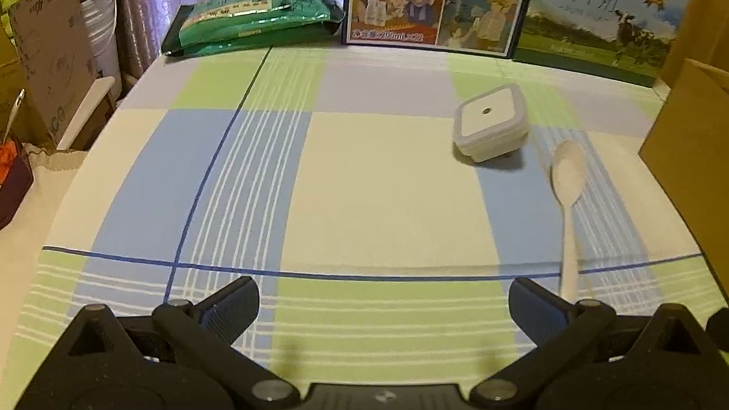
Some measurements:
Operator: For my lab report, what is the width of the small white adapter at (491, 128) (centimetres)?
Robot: roughly 6.5 centimetres
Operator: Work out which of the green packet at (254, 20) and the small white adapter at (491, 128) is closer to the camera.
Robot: The small white adapter is closer to the camera.
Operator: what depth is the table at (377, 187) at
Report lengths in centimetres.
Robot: It's 29.3 centimetres away.
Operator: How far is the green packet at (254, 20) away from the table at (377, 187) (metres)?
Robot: Somewhere around 0.270 metres.
